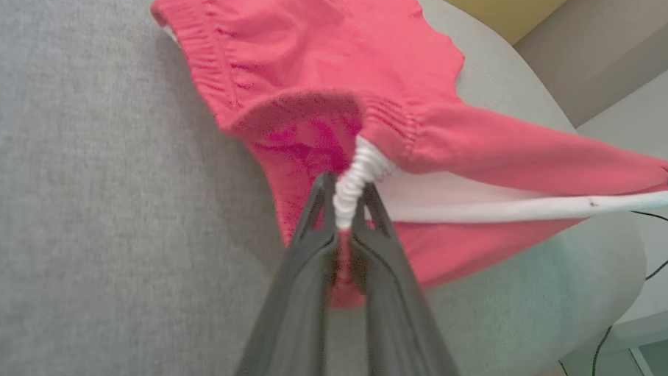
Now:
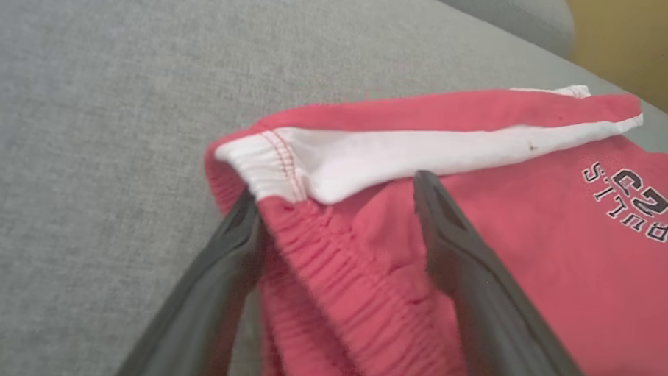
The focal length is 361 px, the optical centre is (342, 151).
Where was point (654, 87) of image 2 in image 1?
[474, 5]
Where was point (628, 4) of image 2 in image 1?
out of view
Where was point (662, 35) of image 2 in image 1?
out of view
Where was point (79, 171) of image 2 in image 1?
out of view
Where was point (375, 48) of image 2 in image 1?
out of view
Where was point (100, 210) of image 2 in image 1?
out of view
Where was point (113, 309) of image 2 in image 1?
out of view
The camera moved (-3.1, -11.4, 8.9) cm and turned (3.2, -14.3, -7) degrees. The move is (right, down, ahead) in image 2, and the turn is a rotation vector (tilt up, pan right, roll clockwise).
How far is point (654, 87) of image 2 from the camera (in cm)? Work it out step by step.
Same point in image 1: (474, 5)
Lens distortion: too large to triangulate
Depth ≈ 58.5 cm
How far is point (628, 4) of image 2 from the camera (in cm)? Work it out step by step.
Same point in image 1: out of view, so can't triangulate
Depth ≈ 58.4 cm
